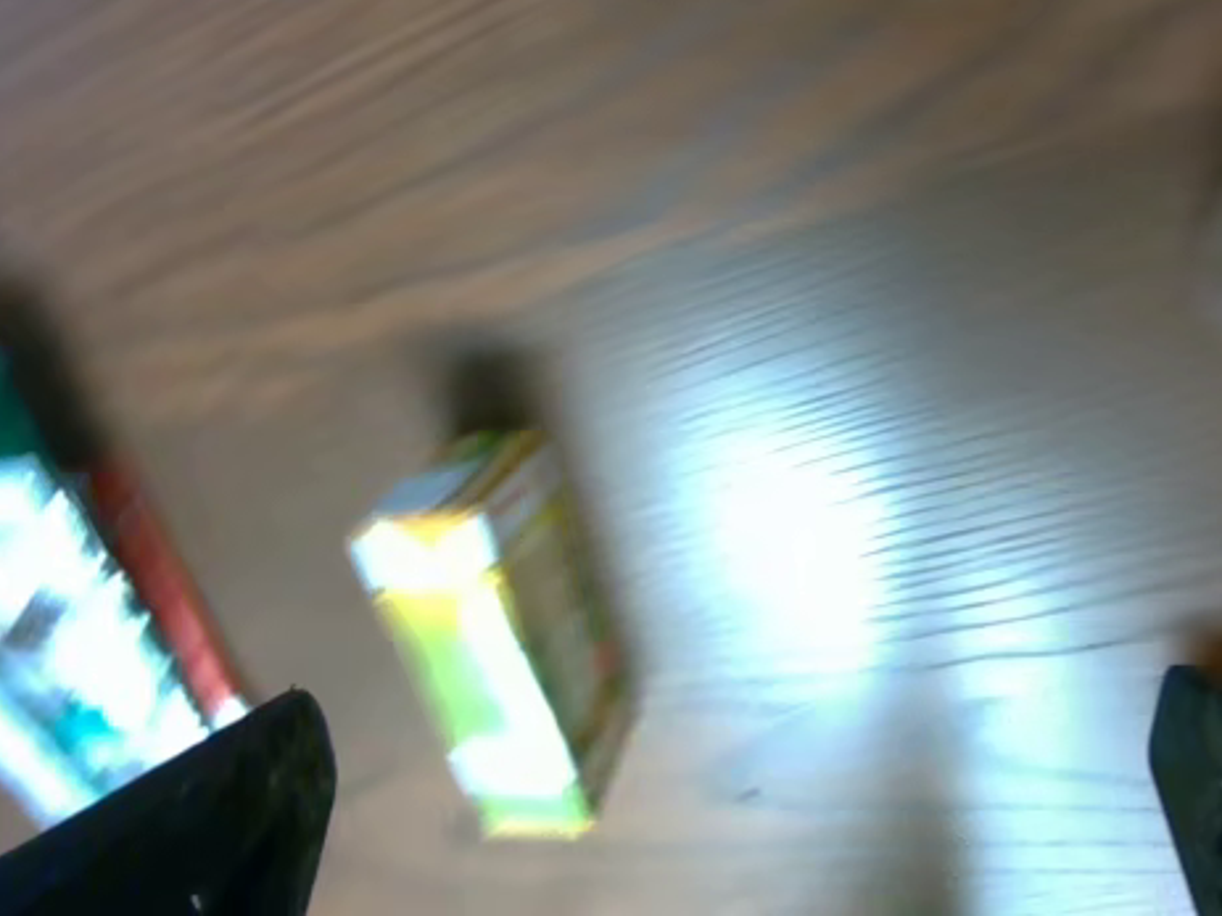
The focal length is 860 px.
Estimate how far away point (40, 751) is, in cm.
38.6
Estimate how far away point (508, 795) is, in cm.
29.9
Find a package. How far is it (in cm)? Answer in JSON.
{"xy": [471, 542], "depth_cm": 25.0}
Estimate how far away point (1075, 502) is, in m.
0.264
